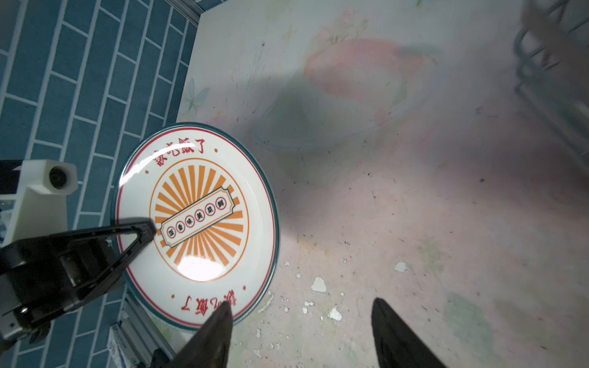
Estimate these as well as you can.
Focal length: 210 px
[request] If this photo were placed immediately to the left of another photo, would the frontmost plate at [193, 182] be closer to the join than to this photo's outer edge? Answer in JSON.
[reply] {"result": "no"}
[request] Drag the frontmost plate at [193, 182] horizontally toward the nearest side edge of the frame. Which of its sides is at the back, right or left? Answer in JSON.
[reply] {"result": "right"}
[request] Bucketing x into two bins where bin 0 is the right half, which does the part of the dish rack at [540, 65] fall in, column 0 or column 1? Answer in JSON.
[reply] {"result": "column 0"}
